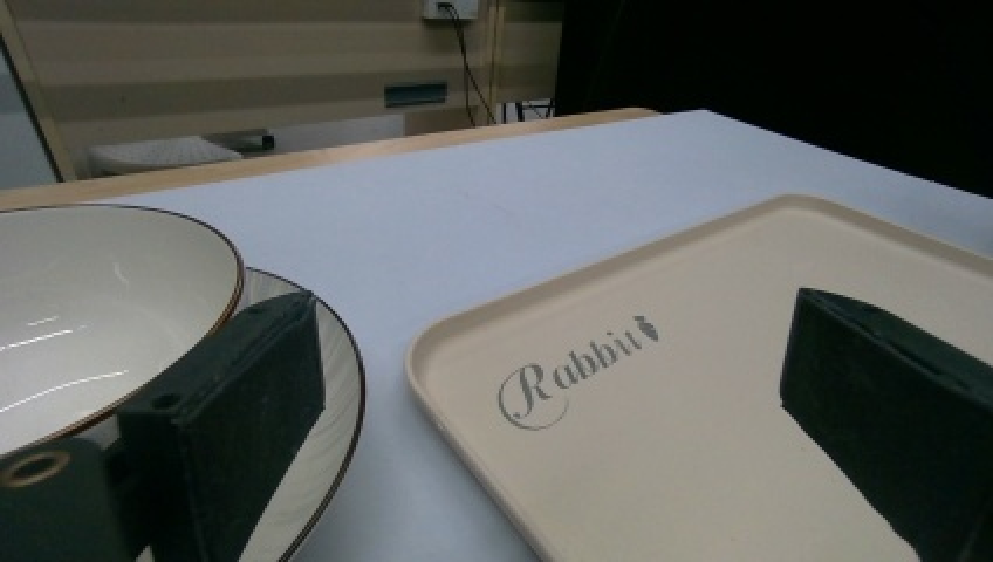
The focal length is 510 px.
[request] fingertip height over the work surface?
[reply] approx. 3.5 in
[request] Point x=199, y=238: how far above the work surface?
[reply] approx. 2.7 in
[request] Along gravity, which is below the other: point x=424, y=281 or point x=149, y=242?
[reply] point x=424, y=281
